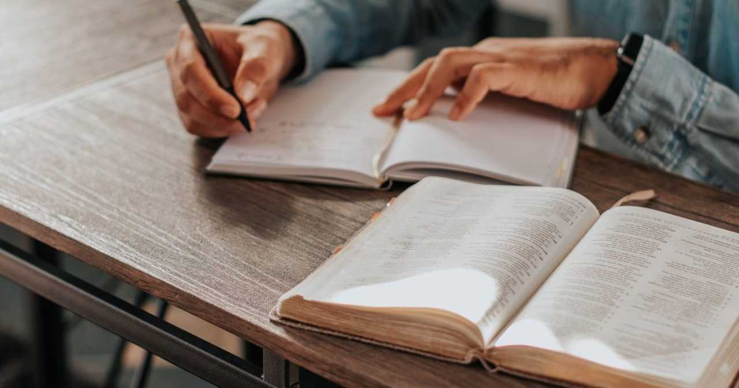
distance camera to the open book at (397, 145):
31 inches.
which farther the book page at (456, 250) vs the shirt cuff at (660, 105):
The shirt cuff.
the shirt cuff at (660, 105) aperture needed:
3 inches.
